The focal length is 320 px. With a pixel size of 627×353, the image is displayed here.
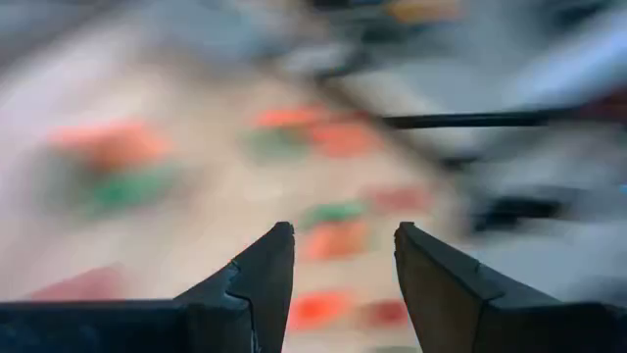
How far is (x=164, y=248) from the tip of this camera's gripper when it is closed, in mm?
310

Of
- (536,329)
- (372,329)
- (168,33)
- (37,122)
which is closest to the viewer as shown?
(536,329)

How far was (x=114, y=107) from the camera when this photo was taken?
397 mm

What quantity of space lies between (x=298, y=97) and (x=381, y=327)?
392 millimetres

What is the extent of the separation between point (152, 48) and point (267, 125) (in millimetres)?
199

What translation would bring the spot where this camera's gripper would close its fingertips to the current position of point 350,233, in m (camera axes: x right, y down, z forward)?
(0.042, 0.064, 0.378)

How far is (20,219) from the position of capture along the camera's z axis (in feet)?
1.00

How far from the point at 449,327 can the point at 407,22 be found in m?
0.68

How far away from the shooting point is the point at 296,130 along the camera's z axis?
0.53 m

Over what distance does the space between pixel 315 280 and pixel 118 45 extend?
423 millimetres

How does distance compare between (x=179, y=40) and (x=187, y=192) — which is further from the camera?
(x=179, y=40)

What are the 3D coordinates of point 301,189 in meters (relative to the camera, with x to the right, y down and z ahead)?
(-0.022, 0.015, 0.480)

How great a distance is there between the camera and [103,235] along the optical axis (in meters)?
0.33

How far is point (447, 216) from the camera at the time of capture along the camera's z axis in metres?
0.62

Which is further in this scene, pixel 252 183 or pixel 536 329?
pixel 252 183

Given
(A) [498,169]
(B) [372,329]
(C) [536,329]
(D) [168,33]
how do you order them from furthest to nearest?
1. (A) [498,169]
2. (D) [168,33]
3. (B) [372,329]
4. (C) [536,329]

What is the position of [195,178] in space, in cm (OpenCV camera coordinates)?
(-15.5, -0.1, 40.7)

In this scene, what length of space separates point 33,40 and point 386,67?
561 mm

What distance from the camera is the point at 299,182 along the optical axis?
48.4cm

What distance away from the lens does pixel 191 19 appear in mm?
472

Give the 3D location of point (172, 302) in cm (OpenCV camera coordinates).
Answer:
(-1.6, 1.4, 3.6)

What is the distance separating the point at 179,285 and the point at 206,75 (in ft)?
1.02

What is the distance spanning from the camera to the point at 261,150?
1.560 ft

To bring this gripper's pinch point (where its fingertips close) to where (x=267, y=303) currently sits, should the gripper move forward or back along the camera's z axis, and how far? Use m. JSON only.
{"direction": "back", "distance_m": 0.039}

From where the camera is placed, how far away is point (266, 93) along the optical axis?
0.53 meters

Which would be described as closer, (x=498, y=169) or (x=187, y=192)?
(x=187, y=192)

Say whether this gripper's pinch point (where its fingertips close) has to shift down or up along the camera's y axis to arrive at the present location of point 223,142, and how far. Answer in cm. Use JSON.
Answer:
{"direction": "up", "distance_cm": 7.2}
